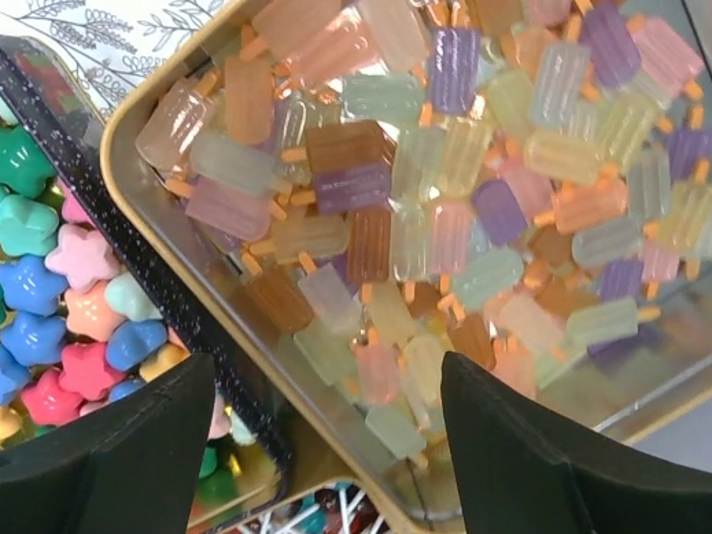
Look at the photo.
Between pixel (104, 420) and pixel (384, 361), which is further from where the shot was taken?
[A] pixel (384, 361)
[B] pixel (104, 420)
A
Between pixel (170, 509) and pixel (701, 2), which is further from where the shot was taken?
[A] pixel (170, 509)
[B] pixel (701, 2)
B
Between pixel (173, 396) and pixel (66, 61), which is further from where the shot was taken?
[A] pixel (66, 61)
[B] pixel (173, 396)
A
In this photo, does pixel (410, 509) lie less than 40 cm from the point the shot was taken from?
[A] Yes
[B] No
A
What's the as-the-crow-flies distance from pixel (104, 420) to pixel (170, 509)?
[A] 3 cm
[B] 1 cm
A
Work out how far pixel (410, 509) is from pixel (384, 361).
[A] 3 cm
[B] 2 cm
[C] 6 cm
C
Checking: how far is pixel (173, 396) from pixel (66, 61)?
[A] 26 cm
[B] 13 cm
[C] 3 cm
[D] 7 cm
B
